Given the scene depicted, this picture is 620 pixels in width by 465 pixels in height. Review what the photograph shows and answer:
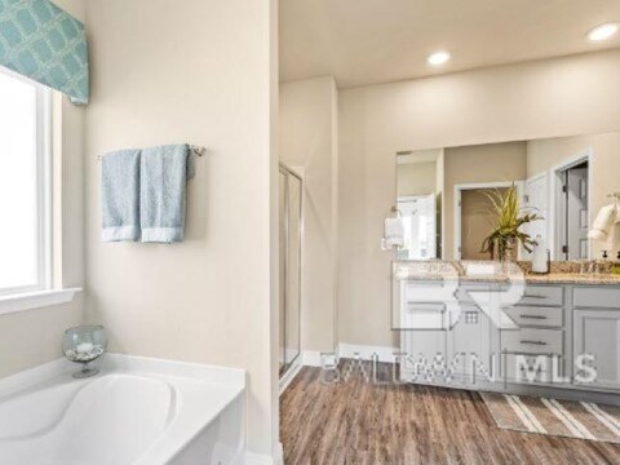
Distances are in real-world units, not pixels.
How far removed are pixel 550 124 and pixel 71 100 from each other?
11.6ft

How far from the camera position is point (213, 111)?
175 cm

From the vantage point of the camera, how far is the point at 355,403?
100 inches

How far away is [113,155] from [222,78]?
0.72m

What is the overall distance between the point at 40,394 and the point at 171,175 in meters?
1.18

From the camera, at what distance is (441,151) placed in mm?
3303

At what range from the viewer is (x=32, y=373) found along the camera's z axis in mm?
1623

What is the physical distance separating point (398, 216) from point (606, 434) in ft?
6.61

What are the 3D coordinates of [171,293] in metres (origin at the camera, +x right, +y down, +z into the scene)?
(-0.74, 0.32, 1.81)

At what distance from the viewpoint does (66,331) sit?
178 cm

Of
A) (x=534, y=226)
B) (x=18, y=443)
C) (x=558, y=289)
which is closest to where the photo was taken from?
(x=18, y=443)

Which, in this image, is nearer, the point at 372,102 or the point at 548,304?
the point at 548,304

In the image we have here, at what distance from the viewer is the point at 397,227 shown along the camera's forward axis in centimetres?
329

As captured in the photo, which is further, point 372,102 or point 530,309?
point 372,102

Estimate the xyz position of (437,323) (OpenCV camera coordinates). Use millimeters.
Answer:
(984, 711, 2809)

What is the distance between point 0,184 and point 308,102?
8.05 ft

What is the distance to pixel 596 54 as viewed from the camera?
297 centimetres

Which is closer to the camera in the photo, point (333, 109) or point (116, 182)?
point (116, 182)

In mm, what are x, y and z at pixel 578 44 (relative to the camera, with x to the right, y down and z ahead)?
(2065, -1457, 2857)

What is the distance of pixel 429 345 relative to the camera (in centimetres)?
281

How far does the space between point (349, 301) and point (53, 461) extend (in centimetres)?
255

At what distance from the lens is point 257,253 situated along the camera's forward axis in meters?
1.70

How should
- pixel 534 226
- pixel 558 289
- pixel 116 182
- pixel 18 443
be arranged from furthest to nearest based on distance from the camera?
pixel 534 226 > pixel 558 289 > pixel 116 182 > pixel 18 443
